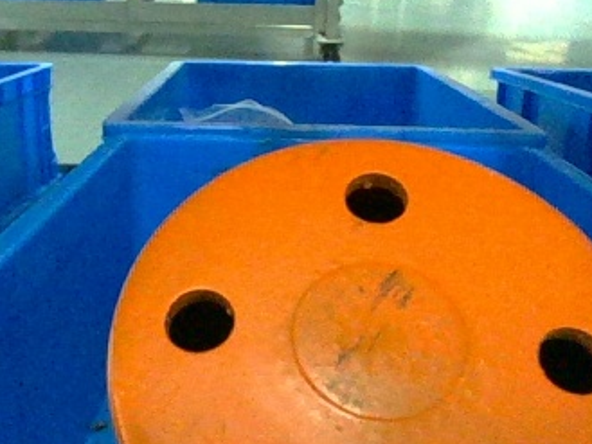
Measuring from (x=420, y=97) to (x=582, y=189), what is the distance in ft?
1.740

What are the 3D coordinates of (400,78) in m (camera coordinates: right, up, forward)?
(0.139, 0.193, 1.010)

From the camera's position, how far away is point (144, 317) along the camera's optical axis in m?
0.064

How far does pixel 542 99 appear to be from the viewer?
0.875 meters

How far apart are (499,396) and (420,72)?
38.15 inches

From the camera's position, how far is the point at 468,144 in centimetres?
57.5

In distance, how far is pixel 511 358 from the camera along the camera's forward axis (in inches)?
2.47

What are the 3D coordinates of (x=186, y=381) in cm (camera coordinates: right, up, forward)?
(-1.0, -1.4, 6.2)

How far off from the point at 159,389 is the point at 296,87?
95.9cm

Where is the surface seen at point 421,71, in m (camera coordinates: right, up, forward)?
(0.165, 0.198, 0.989)

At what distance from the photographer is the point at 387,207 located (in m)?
0.072

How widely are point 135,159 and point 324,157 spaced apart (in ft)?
1.629

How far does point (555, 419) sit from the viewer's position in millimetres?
62

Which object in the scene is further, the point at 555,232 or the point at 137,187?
the point at 137,187

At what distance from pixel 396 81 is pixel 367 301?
0.976 meters

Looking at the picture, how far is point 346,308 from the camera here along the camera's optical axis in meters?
0.063

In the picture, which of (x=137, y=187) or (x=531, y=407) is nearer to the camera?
(x=531, y=407)

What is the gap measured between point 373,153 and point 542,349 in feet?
0.078

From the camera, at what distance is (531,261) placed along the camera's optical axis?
0.216 feet

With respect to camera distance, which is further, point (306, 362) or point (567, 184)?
point (567, 184)

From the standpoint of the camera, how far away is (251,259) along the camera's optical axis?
65 mm
